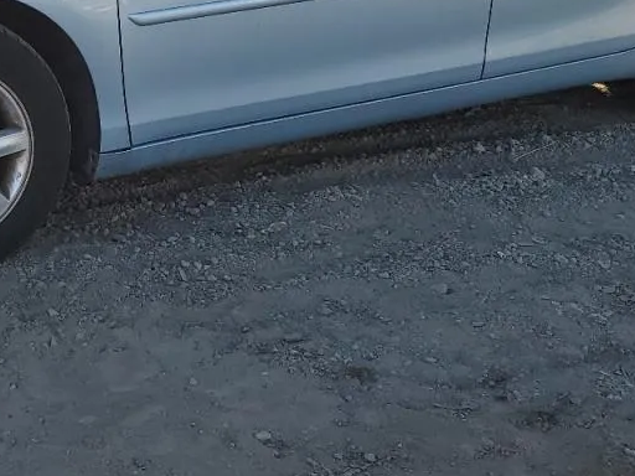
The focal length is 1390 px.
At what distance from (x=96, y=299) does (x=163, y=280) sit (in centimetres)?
22

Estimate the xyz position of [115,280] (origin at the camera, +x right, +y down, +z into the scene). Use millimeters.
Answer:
(-550, 118, 3771)

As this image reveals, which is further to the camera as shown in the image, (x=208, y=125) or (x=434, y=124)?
(x=434, y=124)

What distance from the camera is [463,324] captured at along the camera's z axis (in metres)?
3.67

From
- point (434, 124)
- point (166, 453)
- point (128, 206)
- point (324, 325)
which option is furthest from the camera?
point (434, 124)

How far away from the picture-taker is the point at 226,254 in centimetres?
398

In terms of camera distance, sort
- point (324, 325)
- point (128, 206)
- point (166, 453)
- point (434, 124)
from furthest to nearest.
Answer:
point (434, 124) → point (128, 206) → point (324, 325) → point (166, 453)

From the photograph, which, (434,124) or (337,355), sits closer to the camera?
(337,355)

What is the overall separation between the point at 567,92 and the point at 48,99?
2.78 metres

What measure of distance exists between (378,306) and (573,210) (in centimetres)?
104

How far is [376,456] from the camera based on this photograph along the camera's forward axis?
3.03 meters

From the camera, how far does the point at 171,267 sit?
3880 millimetres

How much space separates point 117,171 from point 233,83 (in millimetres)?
425

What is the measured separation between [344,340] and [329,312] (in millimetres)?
157

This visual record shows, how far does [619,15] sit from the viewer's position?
489 centimetres

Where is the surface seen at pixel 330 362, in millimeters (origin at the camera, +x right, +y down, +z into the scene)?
(29, 301, 3416)

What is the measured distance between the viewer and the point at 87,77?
3721 millimetres

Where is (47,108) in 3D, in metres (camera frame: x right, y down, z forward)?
(-0.72, -0.34, 3.65)

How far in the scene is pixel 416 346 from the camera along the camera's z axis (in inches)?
139

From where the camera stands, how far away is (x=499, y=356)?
3.51 meters

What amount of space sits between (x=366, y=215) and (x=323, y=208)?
5.4 inches

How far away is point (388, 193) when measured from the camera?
14.8ft
